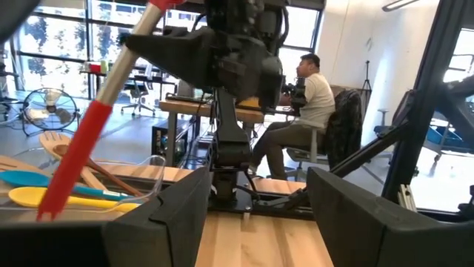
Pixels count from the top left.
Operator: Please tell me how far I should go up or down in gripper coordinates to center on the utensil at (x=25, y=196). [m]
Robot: The up/down offset of the utensil at (x=25, y=196) from the tool axis, in the gripper's own frame, is 0.128 m down.
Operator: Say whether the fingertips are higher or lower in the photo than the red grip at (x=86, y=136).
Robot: The fingertips are lower in the photo.
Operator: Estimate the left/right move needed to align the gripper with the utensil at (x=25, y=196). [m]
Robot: I'd say 0.295 m to the left.
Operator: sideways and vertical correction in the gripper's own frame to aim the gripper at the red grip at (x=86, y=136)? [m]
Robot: Move 0.152 m to the left and 0.020 m down.
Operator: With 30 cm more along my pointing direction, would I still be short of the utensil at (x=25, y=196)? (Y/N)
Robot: N
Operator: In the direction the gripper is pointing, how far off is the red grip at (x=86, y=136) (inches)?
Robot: Looks like 4.4 in.
